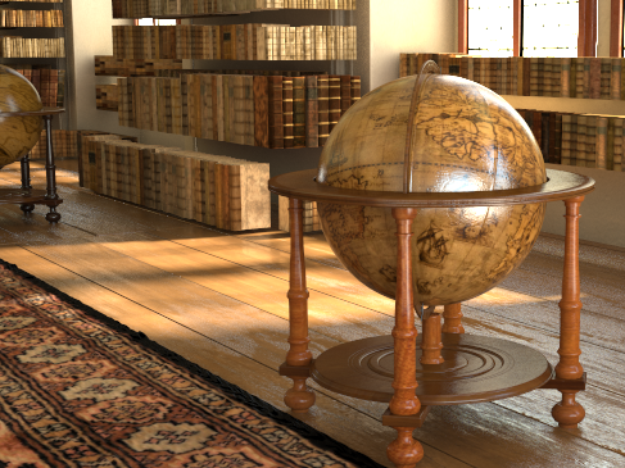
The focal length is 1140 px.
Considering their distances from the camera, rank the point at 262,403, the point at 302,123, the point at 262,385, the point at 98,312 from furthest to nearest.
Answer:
1. the point at 302,123
2. the point at 98,312
3. the point at 262,385
4. the point at 262,403

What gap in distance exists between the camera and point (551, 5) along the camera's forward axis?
8.96m

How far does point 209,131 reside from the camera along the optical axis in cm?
1047

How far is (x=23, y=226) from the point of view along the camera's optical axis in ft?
33.1

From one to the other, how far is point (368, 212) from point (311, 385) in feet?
4.19

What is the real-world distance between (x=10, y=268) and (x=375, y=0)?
3.81 metres

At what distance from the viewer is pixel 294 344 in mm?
4681

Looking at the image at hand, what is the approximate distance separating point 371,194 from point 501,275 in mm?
661

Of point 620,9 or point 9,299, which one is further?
point 620,9

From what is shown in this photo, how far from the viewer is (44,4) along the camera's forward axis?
17.2 metres

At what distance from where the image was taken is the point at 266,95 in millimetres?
9339

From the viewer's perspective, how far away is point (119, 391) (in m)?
5.01

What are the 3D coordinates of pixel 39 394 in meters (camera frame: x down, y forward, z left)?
(0.69, 5.01, 1.16)

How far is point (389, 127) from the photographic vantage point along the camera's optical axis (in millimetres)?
4114

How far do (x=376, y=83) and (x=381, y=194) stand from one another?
596 centimetres

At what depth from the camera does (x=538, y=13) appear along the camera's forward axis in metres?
9.11

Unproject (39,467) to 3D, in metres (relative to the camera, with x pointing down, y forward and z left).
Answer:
(0.82, 4.13, 0.96)

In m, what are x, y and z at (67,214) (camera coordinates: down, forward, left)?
(-0.18, 10.75, 2.24)

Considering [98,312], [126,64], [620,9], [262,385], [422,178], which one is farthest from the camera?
[126,64]

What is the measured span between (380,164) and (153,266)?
14.0 ft

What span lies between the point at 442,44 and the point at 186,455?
659 centimetres

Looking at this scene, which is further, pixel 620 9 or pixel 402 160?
pixel 620 9
